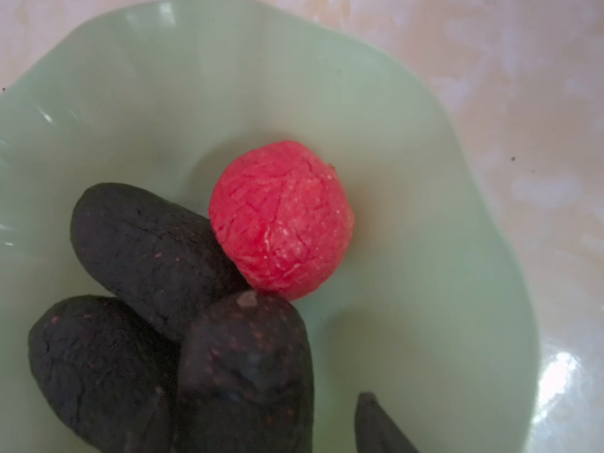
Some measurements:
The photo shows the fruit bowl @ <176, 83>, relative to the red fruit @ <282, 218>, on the left.
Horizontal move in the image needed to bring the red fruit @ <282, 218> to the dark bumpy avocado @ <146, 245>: left.
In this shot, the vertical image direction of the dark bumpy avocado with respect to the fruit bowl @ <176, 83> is down.
